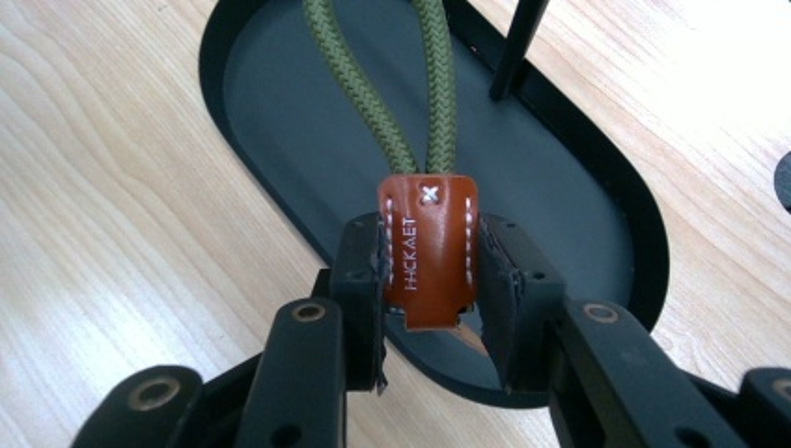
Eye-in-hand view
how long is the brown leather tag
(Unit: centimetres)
It's 3.2 centimetres long.
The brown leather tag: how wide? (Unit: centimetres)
1.9 centimetres wide.
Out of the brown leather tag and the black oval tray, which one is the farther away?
The black oval tray, it's more distant.
